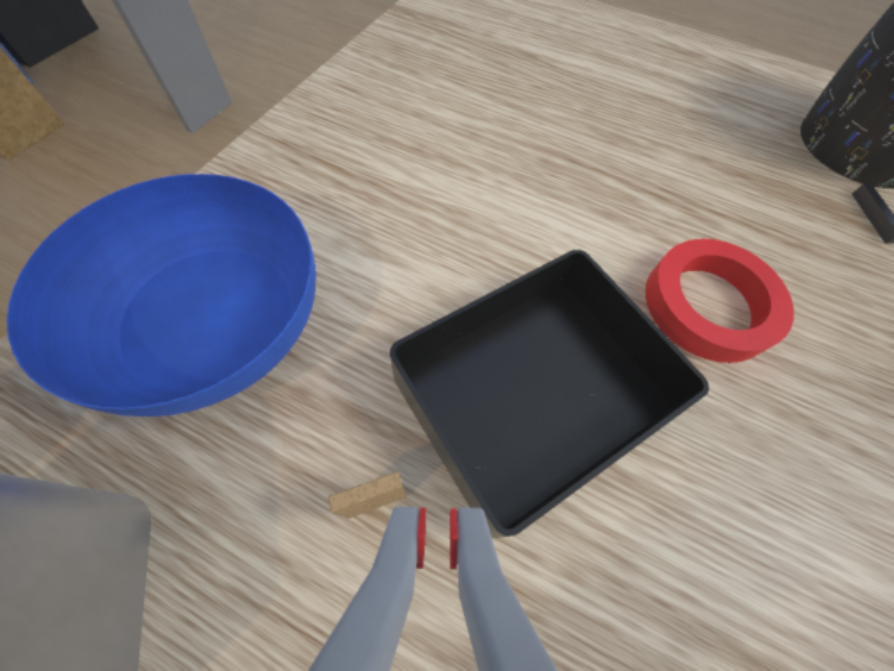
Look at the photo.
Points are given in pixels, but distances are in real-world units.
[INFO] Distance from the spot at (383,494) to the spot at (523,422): 0.123 meters
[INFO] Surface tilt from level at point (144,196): 86°
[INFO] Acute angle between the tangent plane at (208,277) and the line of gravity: 90°
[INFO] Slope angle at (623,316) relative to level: 90°
